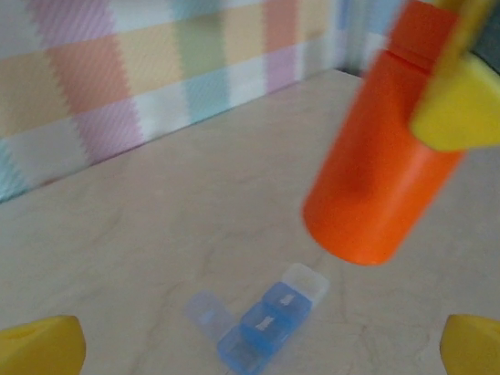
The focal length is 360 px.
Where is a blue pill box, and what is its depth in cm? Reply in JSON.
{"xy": [265, 328], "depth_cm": 29.7}
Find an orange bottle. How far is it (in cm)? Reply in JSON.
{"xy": [380, 176], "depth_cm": 14.6}
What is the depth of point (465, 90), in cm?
10.3
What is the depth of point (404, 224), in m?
0.16
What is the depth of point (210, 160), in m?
0.53
